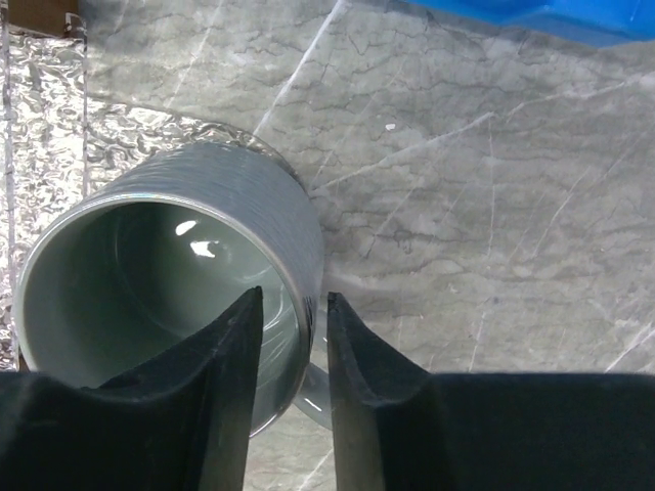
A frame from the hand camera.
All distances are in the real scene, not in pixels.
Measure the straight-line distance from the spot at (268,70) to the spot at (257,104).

Around 1.6 cm

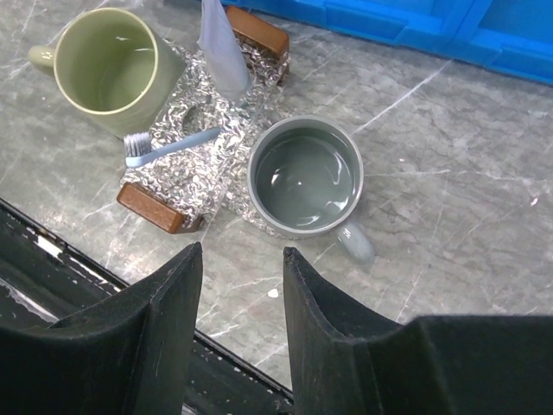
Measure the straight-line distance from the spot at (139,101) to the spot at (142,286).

Around 24.0 cm

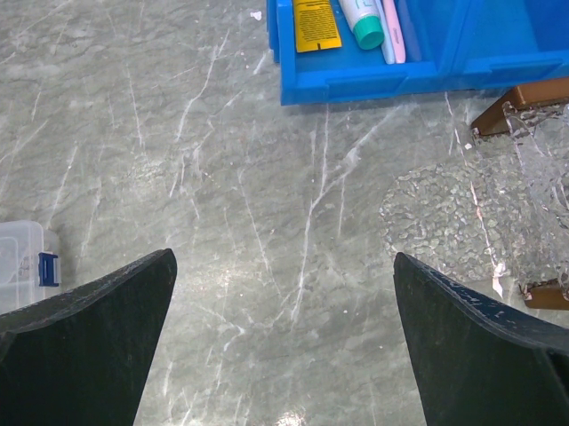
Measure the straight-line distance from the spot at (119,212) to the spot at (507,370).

Around 35.0 cm

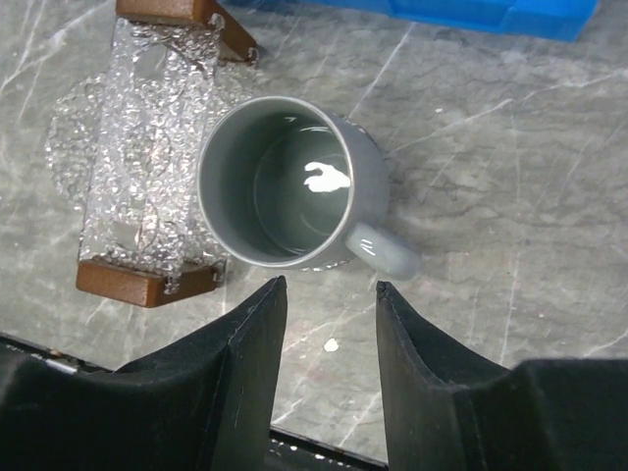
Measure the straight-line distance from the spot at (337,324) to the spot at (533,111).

Around 19.7 cm

